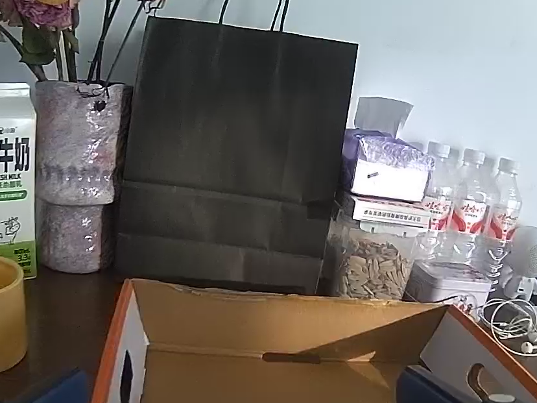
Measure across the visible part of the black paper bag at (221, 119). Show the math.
True span ≈ 24.7 cm
Edge pixels: (132, 107), (342, 136)
Span in pixels = √((342 - 132)² + (136 - 107)²) = 212 px
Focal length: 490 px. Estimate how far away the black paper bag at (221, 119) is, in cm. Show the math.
Depth = focal length · true span / span in pixels = 490 · 24.7 / 212 = 57.1 cm
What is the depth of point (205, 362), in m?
0.442
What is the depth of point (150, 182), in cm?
56.6
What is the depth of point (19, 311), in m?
0.382
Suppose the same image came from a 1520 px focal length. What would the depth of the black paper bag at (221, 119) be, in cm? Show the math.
Depth = focal length · true span / span in pixels = 1520 · 24.7 / 212 = 177.1 cm
